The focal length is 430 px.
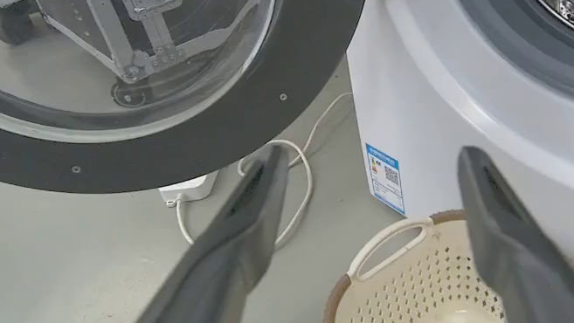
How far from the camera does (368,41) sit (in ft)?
1.63

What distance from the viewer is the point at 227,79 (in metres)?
0.37

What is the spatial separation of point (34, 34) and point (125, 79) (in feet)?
0.22

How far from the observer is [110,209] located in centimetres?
90.5

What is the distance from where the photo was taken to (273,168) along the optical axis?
103 mm

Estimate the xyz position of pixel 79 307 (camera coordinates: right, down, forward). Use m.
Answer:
(-0.313, 0.223, 0.724)

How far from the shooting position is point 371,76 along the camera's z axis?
0.53 m

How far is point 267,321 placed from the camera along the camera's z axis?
60.8cm

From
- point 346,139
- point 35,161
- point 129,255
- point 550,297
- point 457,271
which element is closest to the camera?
point 550,297

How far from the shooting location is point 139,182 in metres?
0.47

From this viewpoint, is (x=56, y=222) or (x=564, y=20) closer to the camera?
(x=564, y=20)

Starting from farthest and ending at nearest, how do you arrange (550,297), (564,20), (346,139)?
(346,139)
(564,20)
(550,297)

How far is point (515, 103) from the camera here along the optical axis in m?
0.38

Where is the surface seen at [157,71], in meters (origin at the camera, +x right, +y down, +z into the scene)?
(-0.103, -0.074, 0.365)

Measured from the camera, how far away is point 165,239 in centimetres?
79.6

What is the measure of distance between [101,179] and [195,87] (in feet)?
0.51

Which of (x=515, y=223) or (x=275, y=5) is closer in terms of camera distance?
(x=515, y=223)

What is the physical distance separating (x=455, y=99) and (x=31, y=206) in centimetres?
89.7

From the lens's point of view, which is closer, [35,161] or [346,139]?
[35,161]

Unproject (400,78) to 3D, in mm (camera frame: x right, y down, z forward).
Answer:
(131, -97, 482)

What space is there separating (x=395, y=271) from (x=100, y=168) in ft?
1.06

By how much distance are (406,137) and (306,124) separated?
459 millimetres

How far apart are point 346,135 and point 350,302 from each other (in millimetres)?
503
